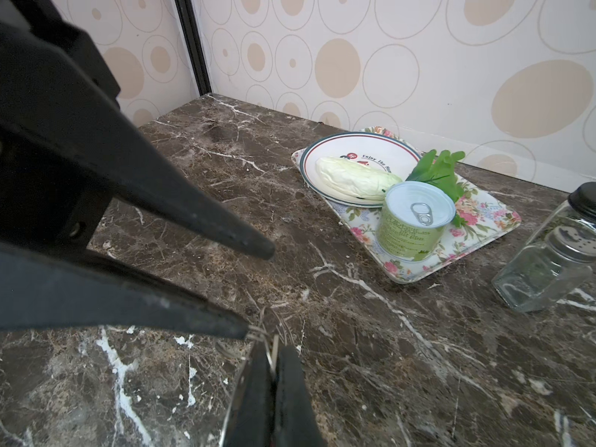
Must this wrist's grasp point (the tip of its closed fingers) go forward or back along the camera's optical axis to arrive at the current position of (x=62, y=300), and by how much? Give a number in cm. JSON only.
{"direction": "back", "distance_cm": 4.2}

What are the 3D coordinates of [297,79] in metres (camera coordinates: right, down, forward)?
(-0.006, -0.323, 0.597)

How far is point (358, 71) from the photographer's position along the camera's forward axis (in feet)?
1.699

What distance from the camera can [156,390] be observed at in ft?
0.766

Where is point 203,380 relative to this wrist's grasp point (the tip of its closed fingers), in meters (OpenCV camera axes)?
(-0.085, 0.096, 0.147)

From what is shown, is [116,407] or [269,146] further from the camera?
[269,146]

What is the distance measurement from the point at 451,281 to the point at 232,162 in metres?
0.398

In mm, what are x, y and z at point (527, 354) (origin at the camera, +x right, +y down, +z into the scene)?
(220, 119, 265)

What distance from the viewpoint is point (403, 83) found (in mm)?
490

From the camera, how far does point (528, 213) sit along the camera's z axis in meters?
0.391

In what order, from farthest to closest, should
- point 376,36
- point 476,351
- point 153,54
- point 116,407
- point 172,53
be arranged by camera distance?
1. point 172,53
2. point 153,54
3. point 376,36
4. point 476,351
5. point 116,407

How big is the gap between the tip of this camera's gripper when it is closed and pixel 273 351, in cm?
0.6

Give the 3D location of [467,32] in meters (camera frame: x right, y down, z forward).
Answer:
(0.255, -0.274, 0.405)

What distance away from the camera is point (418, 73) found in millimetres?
470

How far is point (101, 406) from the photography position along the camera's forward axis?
0.223m

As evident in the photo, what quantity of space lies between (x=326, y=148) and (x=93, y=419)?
0.467 metres

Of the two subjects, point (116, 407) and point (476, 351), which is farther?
point (476, 351)

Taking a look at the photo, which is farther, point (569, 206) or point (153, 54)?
point (153, 54)

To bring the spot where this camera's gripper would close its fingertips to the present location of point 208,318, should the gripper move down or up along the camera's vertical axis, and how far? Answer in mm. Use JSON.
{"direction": "up", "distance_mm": 24}

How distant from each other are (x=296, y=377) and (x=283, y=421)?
0.015 meters

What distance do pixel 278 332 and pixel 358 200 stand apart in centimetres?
20.5

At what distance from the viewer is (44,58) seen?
52 mm

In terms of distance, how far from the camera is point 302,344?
0.265 m

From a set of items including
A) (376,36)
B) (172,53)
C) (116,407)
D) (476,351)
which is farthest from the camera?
(172,53)

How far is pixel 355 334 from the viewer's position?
0.897 feet

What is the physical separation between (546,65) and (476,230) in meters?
0.242

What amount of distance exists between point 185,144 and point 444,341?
556mm
